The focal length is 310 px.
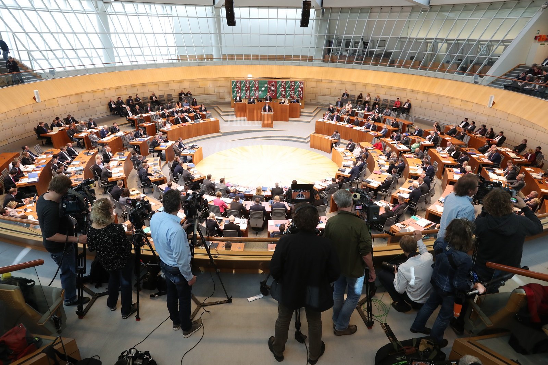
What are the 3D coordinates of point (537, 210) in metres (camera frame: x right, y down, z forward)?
(7.59, 0.81, 8.86)

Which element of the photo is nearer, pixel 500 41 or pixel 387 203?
pixel 387 203

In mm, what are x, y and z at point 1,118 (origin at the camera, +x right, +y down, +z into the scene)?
(-11904, -2794, 13445)

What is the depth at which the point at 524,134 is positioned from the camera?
14.3 metres

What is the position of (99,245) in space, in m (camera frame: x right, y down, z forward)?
(-1.99, 0.72, 3.52)

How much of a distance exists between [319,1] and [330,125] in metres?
11.3

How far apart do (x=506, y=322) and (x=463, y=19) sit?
2175 centimetres

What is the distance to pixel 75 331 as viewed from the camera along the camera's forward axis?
3678 mm

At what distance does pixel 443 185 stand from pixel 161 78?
1815cm

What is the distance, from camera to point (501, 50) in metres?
16.6

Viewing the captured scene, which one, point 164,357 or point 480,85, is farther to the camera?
point 480,85

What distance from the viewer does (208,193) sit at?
11.0 m

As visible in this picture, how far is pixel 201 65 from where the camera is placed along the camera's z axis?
2267 centimetres

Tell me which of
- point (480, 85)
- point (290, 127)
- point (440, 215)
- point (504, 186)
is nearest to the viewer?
point (440, 215)

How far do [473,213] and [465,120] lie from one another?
1498 centimetres

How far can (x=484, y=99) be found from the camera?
48.4ft

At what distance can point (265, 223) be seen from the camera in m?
9.65

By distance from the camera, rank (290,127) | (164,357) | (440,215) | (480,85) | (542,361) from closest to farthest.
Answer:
(542,361), (164,357), (440,215), (480,85), (290,127)

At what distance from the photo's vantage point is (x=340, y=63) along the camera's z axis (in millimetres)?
22984

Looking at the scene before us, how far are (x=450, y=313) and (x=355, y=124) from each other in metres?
16.1

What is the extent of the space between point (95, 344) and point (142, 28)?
23.5 m

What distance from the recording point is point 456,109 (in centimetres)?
1802

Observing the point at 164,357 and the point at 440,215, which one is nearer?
the point at 164,357
